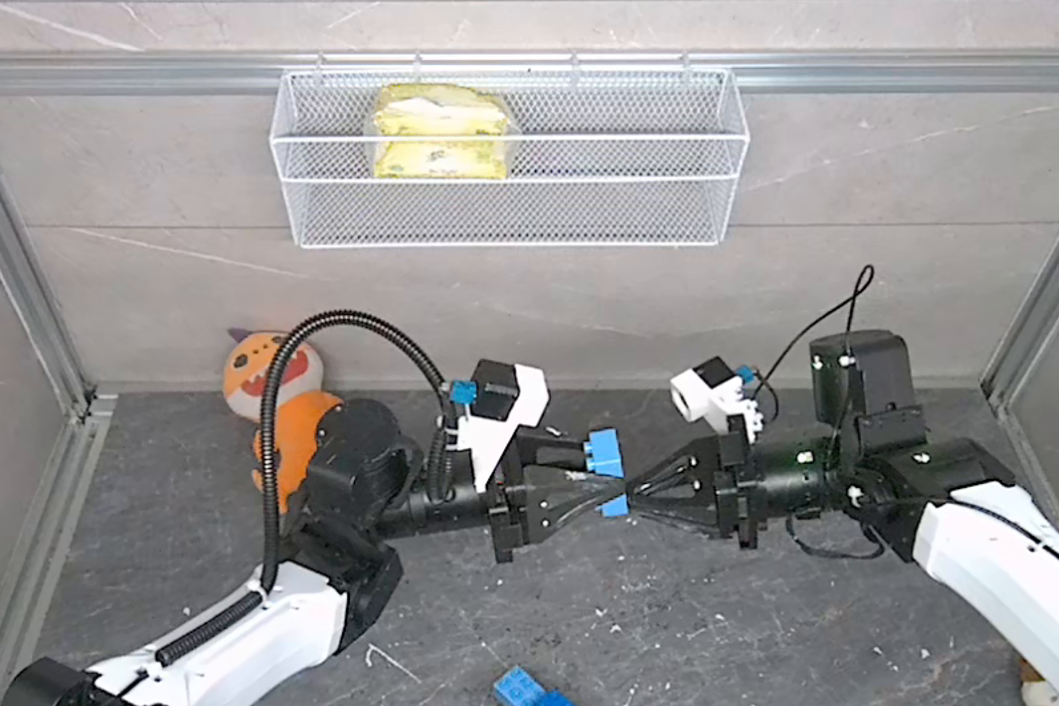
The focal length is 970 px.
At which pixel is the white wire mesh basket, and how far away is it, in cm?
(417, 160), 88.3 cm
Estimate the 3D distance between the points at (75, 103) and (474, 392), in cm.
61.5
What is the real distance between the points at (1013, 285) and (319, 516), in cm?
91.1
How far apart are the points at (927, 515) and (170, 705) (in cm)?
45.5
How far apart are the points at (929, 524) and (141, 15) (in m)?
0.814
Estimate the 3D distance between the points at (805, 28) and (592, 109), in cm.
21.2
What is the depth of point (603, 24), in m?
0.914
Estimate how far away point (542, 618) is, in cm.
101.9
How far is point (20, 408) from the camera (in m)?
1.187
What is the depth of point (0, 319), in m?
1.100
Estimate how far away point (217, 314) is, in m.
1.183
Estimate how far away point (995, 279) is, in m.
1.145
